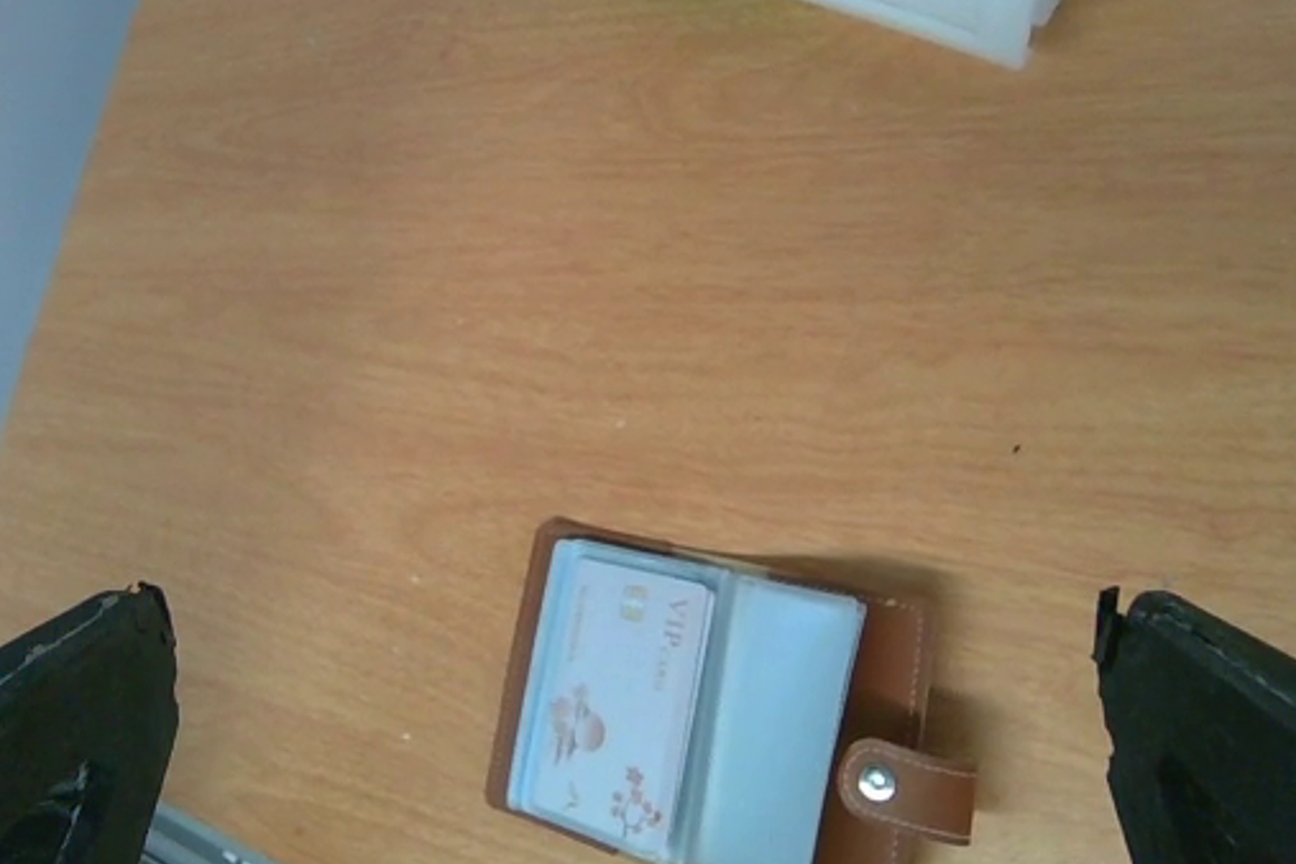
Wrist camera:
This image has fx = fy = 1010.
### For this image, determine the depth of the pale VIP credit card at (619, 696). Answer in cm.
Around 34.4cm

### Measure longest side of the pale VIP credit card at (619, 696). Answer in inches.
Around 3.4in

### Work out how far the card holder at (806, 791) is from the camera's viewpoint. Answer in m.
Around 0.281m

